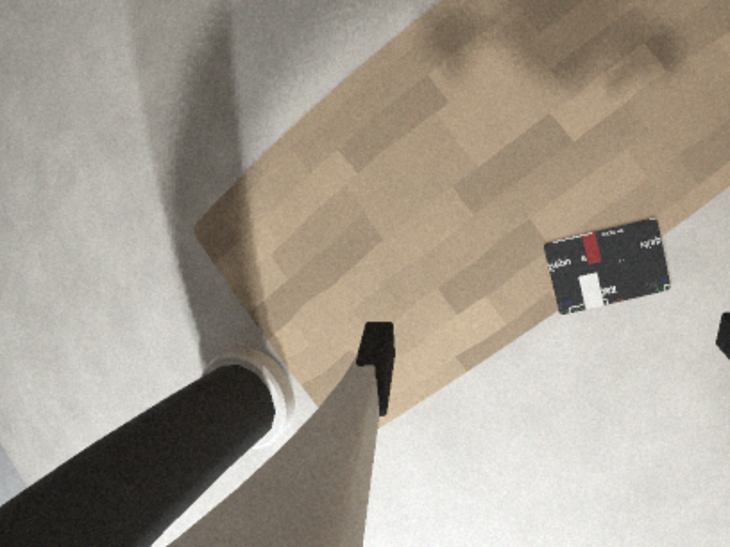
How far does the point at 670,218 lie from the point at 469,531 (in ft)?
1.008

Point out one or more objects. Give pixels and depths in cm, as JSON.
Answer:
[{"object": "card", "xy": [607, 267], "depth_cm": 34.8}]

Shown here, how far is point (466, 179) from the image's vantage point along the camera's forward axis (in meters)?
0.373

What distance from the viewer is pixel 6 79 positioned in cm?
52.5

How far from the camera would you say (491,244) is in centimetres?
37.4

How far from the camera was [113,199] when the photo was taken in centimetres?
48.3

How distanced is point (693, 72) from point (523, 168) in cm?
14.8

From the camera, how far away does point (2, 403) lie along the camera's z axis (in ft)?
2.018

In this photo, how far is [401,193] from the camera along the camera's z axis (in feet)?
1.279

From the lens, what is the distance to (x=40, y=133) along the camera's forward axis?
51.1 cm

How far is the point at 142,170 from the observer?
0.467 metres

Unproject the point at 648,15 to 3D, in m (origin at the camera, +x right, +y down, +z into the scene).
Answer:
(0.198, -0.191, 0.310)

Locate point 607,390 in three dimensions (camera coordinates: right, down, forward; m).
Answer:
(0.181, 0.088, 0.361)
